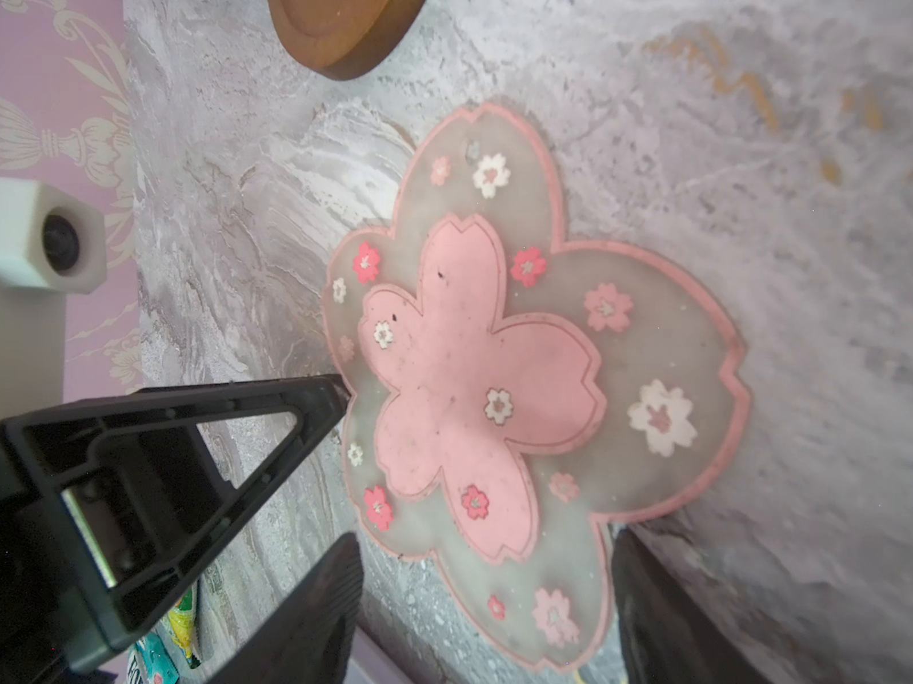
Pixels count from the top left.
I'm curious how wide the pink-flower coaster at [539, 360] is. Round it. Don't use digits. Six inches
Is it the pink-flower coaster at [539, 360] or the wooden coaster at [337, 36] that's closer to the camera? The pink-flower coaster
